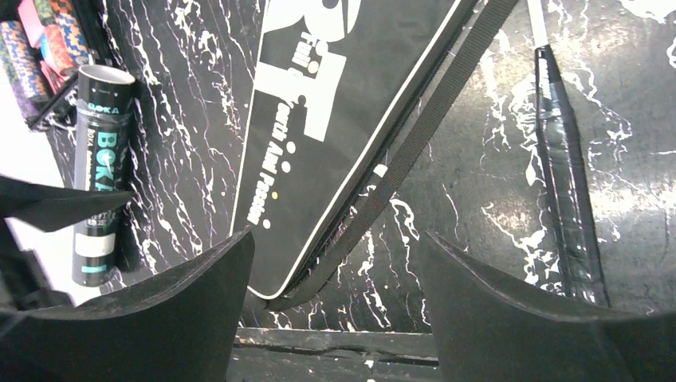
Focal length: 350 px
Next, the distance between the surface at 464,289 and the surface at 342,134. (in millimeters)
257 mm
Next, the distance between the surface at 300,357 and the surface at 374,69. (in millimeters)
374 mm
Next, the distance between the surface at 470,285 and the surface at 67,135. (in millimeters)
808 mm
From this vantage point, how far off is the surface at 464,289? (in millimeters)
94 mm
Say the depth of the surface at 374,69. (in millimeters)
310 mm
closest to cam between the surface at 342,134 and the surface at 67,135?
The surface at 342,134
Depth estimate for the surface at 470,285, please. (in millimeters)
90 mm
